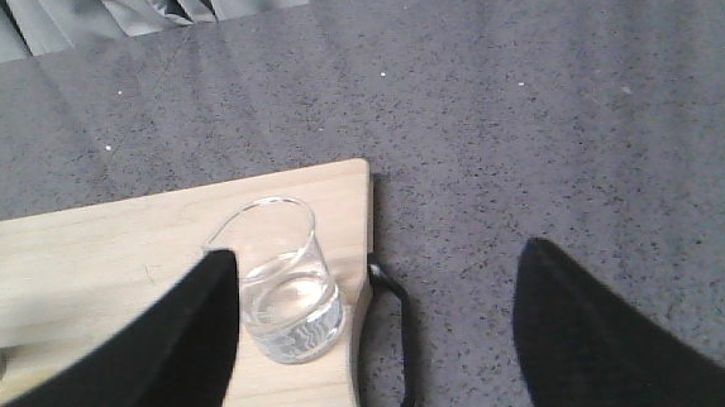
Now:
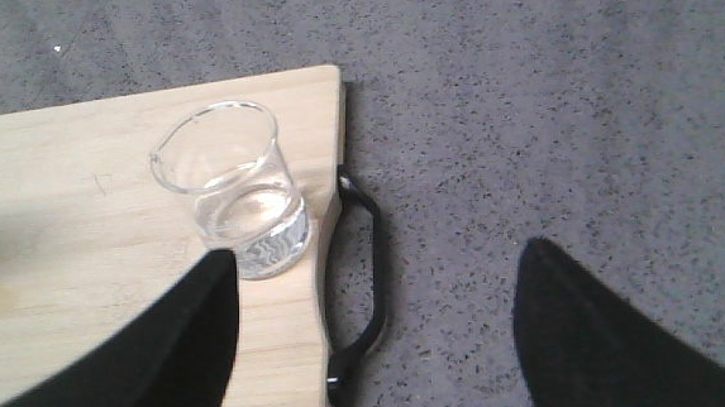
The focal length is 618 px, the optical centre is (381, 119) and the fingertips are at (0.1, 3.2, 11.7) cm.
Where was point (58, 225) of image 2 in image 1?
[112, 314]
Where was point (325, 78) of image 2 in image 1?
[354, 171]
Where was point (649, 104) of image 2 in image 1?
[658, 191]
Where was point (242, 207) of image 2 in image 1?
[282, 294]
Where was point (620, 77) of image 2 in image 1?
[629, 166]
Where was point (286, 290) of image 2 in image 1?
[323, 373]
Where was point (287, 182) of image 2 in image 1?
[323, 271]
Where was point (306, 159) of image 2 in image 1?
[339, 248]
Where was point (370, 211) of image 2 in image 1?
[398, 297]
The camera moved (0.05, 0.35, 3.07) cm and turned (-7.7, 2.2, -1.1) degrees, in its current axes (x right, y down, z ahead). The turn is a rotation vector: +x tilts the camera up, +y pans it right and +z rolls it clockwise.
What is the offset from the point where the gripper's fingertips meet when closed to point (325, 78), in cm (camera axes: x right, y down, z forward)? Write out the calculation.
Match in image 1: (354, 171)
Lens distortion: small, but the parallax is too slight for a reliable depth
Depth ≈ 35.3 cm
Right of the camera = (x − centre x) × depth / focal length = (325 − 381) × 35.3 / 618 = -3.2 cm
Down from the camera = (y − centre y) × depth / focal length = (78 − 119) × 35.3 / 618 = -2.3 cm
Offset = (right, down, depth) − fingertips = (-3.2, -2.3, 35.3) − (0.1, 3.2, 11.7) = (-3.3, -5.5, 23.6) cm
If I closed now, would that point be between the fingertips? no
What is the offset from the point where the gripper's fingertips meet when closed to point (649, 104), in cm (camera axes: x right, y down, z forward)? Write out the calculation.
Match in image 1: (658, 191)
Lens distortion: small, but the parallax is too slight for a reliable depth
Depth ≈ 31.7 cm
Right of the camera ≈ 13.6 cm
Down from the camera ≈ -0.8 cm
Offset = (right, down, depth) − fingertips = (13.6, -0.8, 31.7) − (0.1, 3.2, 11.7) = (13.5, -4.0, 20.0) cm
If I closed now, would that point be between the fingertips? no
